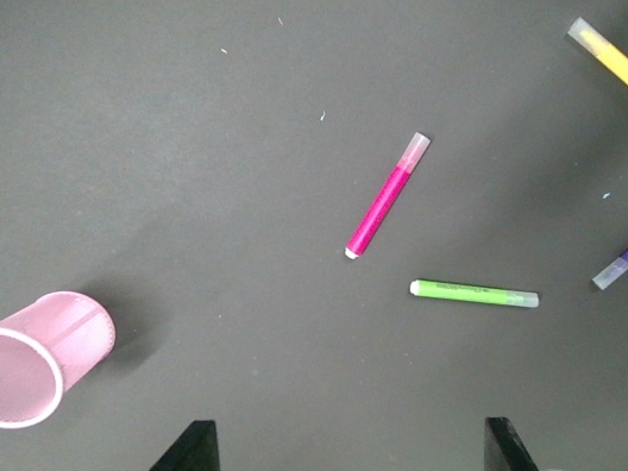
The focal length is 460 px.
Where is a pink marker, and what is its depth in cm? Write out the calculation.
Location: (385, 196)
Endpoints: (349, 258), (424, 135)
Span in pixels = √((424 − 349)² + (258 − 135)²) = 144 px
Real span ≈ 13.5 cm
Distance = focal length × real span / span in pixels = 460 × 13.5 / 144 = 43.1 cm
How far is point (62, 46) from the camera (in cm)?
38.4
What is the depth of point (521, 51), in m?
0.41
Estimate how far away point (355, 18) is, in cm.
39.5
